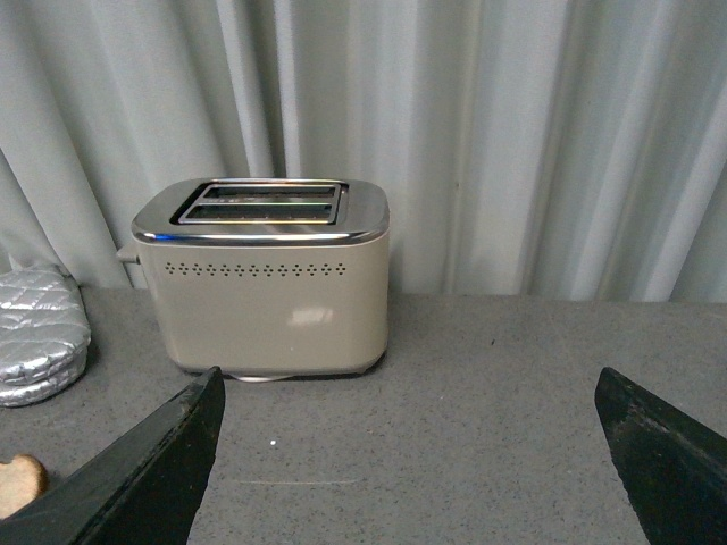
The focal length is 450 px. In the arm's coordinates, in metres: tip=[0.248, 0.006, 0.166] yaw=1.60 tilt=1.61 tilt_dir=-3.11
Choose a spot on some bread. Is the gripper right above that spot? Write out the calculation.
Bread: at (24, 477)
Spot straight below the gripper: below the image
Gap right in the image: about -0.299 m
Gap up in the image: about 0.173 m
Image right, in the arm's axes = (cos(yaw), sin(yaw)) = (cos(1.60), sin(1.60)) = (-0.029, 1.000)
Image up, in the arm's axes = (-sin(yaw), cos(yaw)) = (-1.000, -0.029)
Move = gap right * image right + gap up * image up = -0.299 * (-0.029, 1.000) + 0.173 * (-1.000, -0.029) = (-0.164, -0.304) m
Goal = tip + move = (0.248, 0.006) + (-0.164, -0.304) = (0.084, -0.298) m
Length of the move = sqrt((-0.164)^2 + (-0.304)^2) = 0.345 m
Lined up (within 0.02 m)? 0.345 >= 0.02, so no
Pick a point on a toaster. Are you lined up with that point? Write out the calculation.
Toaster: at (266, 271)
Spot straight below the gripper: below the image
Gap right in the image: about -0.102 m
Gap up in the image: about 0.293 m
Image right, in the arm's axes = (cos(yaw), sin(yaw)) = (cos(1.60), sin(1.60)) = (-0.029, 1.000)
Image up, in the arm's axes = (-sin(yaw), cos(yaw)) = (-1.000, -0.029)
Move = gap right * image right + gap up * image up = -0.102 * (-0.029, 1.000) + 0.293 * (-1.000, -0.029) = (-0.290, -0.110) m
Goal = tip + move = (0.248, 0.006) + (-0.290, -0.110) = (-0.042, -0.104) m
Length of the move = sqrt((-0.290)^2 + (-0.110)^2) = 0.310 m
Lined up (within 0.02 m)? 0.310 >= 0.02, so no
